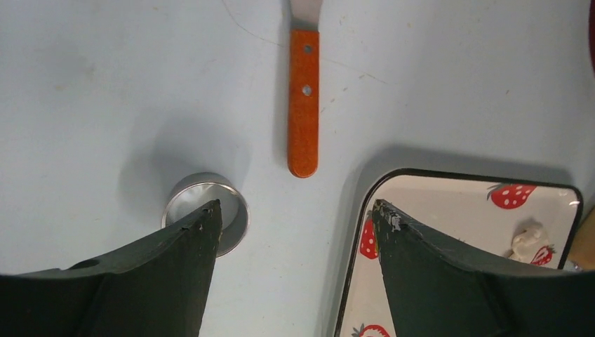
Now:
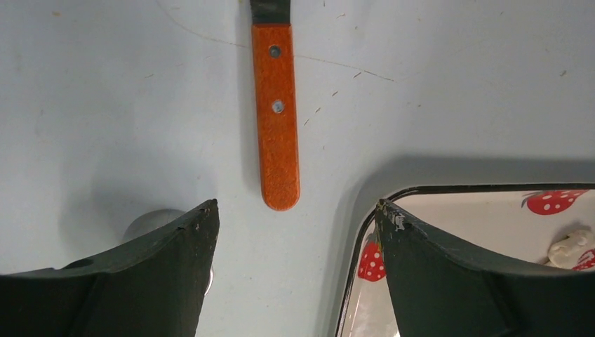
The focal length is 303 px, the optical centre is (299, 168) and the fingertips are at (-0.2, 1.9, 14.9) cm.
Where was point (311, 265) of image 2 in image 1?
[321, 238]
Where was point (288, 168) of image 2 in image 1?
[311, 141]
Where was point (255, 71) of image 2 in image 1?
[291, 63]
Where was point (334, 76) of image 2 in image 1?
[345, 75]
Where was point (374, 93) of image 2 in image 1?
[373, 92]
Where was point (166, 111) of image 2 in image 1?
[220, 88]
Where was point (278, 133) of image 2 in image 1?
[306, 111]
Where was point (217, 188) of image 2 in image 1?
[251, 156]
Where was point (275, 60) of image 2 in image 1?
[307, 55]
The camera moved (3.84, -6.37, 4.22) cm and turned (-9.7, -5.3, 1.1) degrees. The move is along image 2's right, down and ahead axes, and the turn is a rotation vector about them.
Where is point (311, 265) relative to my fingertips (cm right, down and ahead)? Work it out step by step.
Same point in image 1: (321, 238)
Lens distortion: small
With the camera's turn undone = (321, 238) rotated by (9.7, 5.3, -1.1) degrees = (349, 185)
Parallax in y = 185 - 265 = -80 px
Pixels from centre = 185 - 168 = 17 px
Depth = (focal length · move down - pixels from centre · move ahead) / parallax = (303 · (-6.37) - 17 · 4.22) / (-80) = (-1930.11 - 71.74) / (-80) = -2001.85 / (-80) = 25.0 cm
Right of the camera = (x - centre x) · depth / focal length = (311 - 299) · 25.0 / 303 = 1.0 cm
Down from the camera = (y - centre y) · depth / focal length = (265 - 168) · 25.0 / 303 = 8.0 cm
From the fingertips = (right, down, depth) - fingertips = (1.0, 8.0, 25.0) - (-0.2, 1.9, 14.9) = (1.2, 6.1, 10.1) cm
Between the fingers? no
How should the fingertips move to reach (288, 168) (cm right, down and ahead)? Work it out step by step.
Same point in image 1: (311, 141)
Lens distortion: small
With the camera's turn undone = (311, 141) rotated by (9.7, 5.3, -1.1) degrees = (339, 87)
Parallax in y = 87 - 168 = -81 px
Pixels from centre = 87 - 168 = -81 px
Depth = (focal length · move down - pixels from centre · move ahead) / parallax = (303 · (-6.37) - (-81) · 4.22) / (-81) = (-1930.11 - (-341.82)) / (-81) = -1588.29 / (-81) = 19.6 cm
Right of the camera = (x - centre x) · depth / focal length = (288 - 299) · 19.6 / 303 = -0.7 cm
Down from the camera = (y - centre y) · depth / focal length = (168 - 168) · 19.6 / 303 = 0.0 cm
From the fingertips = (right, down, depth) - fingertips = (-0.7, 0.0, 19.6) - (-0.2, 1.9, 14.9) = (-0.5, -1.9, 4.7) cm
Between the fingers? no
